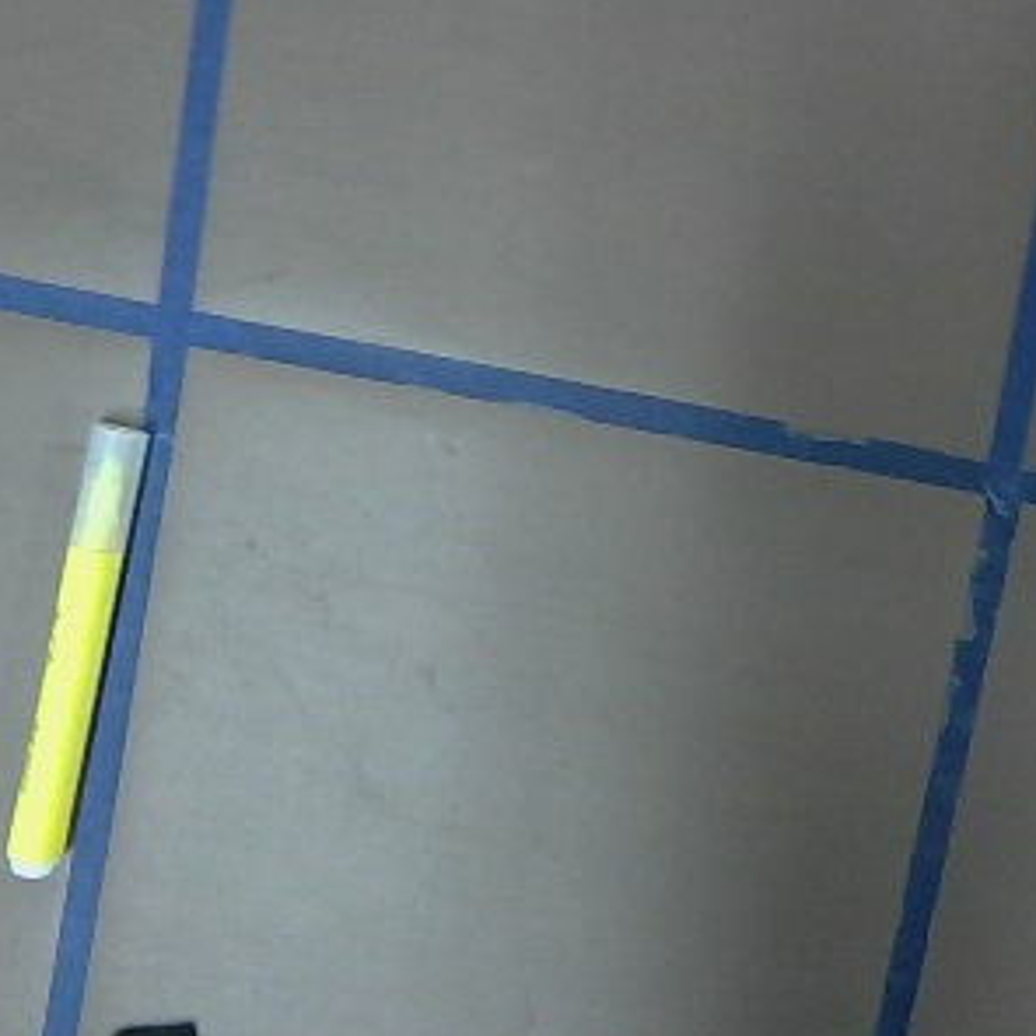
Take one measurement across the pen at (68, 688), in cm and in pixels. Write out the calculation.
Physical size ≈ 13.4 cm
Opposite edges: (31, 878), (121, 425)
Apparent size = √((121 − 31)² + (878 − 425)²) = 462 px
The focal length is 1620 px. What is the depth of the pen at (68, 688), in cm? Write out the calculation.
Depth = focal length × physical size ÷ apparent size = 1620 × 13.4 ÷ 462 = 47.0 cm
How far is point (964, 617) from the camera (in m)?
0.469
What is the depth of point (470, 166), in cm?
45.7
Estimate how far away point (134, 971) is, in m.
0.483
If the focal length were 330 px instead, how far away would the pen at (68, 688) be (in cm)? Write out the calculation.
Depth = focal length × physical size ÷ apparent size = 330 × 13.4 ÷ 462 = 9.6 cm
